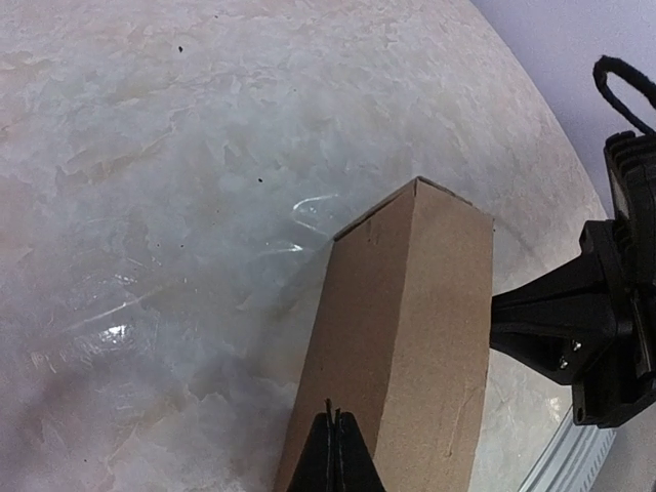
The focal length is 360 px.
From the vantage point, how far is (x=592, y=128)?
49.3 centimetres

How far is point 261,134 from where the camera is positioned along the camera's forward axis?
239mm

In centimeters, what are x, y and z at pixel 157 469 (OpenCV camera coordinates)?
(-9.0, 11.8, 15.1)

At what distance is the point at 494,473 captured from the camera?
237mm

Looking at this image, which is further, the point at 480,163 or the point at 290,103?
the point at 480,163

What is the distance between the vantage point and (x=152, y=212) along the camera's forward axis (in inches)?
7.56

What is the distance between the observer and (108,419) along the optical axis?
0.487ft

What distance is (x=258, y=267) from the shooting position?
0.211 metres

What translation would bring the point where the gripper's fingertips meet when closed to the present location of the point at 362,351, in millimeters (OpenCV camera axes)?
(13, -4, 62)

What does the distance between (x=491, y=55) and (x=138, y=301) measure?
545 mm

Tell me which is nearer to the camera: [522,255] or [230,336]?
[230,336]

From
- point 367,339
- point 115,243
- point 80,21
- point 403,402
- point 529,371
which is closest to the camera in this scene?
point 403,402

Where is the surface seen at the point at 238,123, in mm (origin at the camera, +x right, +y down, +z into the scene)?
(-62, -84, 234)

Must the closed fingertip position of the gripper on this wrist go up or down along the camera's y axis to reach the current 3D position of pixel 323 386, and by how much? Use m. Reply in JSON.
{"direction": "down", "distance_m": 0.020}

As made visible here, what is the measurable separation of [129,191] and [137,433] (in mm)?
136

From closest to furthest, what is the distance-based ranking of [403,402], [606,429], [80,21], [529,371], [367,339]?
[403,402] < [367,339] < [80,21] < [529,371] < [606,429]

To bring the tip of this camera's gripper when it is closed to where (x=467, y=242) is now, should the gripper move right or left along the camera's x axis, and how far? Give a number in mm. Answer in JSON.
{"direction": "right", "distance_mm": 65}

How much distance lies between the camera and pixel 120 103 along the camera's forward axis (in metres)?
0.200

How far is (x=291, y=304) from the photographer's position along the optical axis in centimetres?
21.3

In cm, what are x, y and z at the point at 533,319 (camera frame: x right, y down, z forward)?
(9.5, 3.4, 14.8)

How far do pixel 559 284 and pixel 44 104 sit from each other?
322mm

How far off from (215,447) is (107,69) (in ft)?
0.835

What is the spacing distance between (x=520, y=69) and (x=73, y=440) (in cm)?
69.3

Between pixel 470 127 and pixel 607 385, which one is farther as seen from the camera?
pixel 470 127

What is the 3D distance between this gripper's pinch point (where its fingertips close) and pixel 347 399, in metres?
0.059

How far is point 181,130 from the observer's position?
0.214 m

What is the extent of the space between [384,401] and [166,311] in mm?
123
